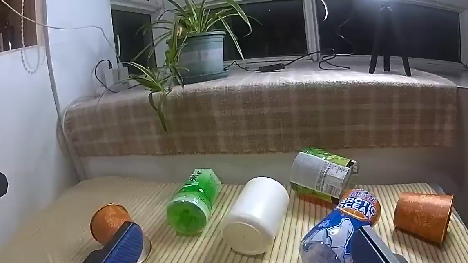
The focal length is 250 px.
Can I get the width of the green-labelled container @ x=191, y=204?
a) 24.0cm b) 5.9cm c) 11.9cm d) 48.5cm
b)
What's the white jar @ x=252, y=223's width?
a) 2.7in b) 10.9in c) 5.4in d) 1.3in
a)
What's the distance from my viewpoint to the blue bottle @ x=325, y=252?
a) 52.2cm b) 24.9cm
b)
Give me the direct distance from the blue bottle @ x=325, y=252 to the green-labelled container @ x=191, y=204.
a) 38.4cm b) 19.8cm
b)
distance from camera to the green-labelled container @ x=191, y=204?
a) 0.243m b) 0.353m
b)
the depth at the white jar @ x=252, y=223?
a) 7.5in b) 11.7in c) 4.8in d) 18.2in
b)
